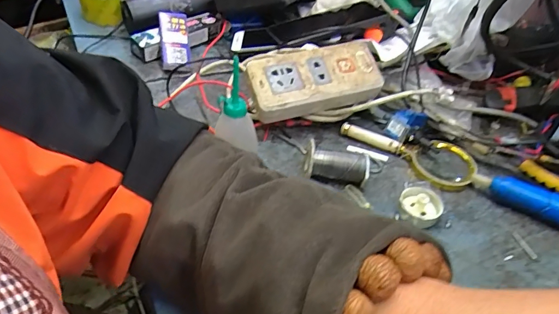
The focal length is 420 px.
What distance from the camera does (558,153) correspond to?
1.484 feet

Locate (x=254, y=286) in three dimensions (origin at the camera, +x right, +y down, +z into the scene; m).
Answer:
(-0.012, 0.061, 0.195)

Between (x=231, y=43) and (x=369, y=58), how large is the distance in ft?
0.75

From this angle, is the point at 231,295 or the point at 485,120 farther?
the point at 485,120

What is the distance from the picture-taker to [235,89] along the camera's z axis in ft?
1.32

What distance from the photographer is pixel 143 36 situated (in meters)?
0.58

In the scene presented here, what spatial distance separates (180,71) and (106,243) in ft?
1.02

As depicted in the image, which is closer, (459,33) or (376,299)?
(376,299)

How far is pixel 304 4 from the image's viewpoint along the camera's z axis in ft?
2.31

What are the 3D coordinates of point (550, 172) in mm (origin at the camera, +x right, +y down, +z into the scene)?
(295, 17, 450)

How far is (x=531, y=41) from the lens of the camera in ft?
2.06

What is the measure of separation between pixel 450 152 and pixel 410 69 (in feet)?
0.44

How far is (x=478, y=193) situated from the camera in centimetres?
43.8

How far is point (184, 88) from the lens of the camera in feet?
1.77

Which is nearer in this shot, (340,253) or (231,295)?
(340,253)

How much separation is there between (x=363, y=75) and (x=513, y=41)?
31.7 centimetres

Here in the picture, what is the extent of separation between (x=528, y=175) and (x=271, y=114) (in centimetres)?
28.8

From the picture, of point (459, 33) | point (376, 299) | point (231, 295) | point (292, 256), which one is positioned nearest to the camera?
point (376, 299)

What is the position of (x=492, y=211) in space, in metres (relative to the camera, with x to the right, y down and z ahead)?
(0.216, 0.055, 0.421)

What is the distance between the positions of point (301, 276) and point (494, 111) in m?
0.44

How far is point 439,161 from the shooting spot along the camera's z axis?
463 mm

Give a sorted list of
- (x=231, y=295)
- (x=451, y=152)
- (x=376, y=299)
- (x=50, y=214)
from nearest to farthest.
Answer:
(x=376, y=299)
(x=231, y=295)
(x=50, y=214)
(x=451, y=152)

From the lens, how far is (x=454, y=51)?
0.53 metres
